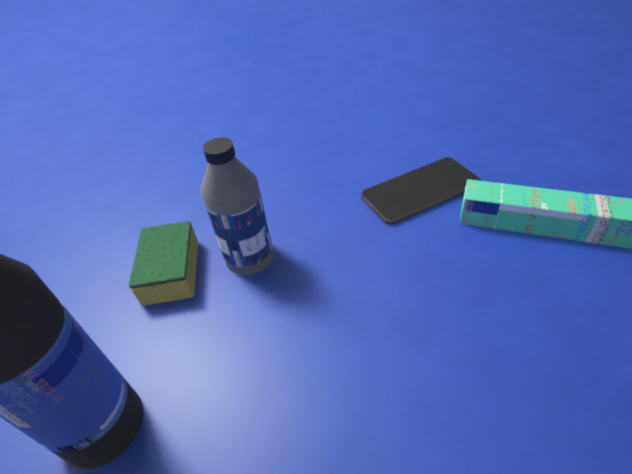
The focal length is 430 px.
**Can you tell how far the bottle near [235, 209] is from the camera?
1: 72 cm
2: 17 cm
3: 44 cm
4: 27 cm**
3

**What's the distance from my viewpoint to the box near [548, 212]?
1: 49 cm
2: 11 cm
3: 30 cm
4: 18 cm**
1

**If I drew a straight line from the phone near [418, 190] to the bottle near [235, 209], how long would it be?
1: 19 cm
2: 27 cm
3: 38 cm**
2

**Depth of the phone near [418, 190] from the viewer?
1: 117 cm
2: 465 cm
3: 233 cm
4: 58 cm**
4

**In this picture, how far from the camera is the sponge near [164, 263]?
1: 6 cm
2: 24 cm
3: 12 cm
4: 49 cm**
4

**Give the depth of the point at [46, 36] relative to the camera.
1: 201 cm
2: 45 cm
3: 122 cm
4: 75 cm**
3

